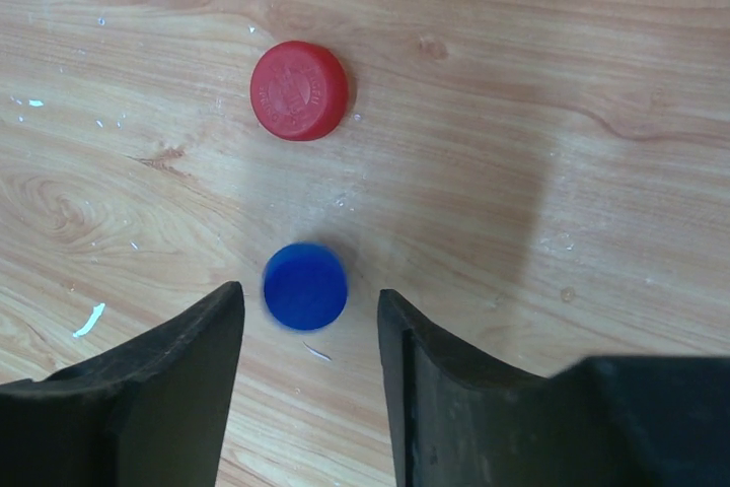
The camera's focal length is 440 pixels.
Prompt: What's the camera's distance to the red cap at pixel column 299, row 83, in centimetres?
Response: 13.9 centimetres

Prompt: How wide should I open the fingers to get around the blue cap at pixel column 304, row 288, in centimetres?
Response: 2.9 centimetres

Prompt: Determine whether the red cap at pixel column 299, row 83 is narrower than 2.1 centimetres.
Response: no

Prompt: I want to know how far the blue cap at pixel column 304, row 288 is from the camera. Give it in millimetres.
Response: 146 millimetres

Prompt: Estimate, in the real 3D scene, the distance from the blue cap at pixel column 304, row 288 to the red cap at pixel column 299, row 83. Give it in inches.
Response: 2.6 inches

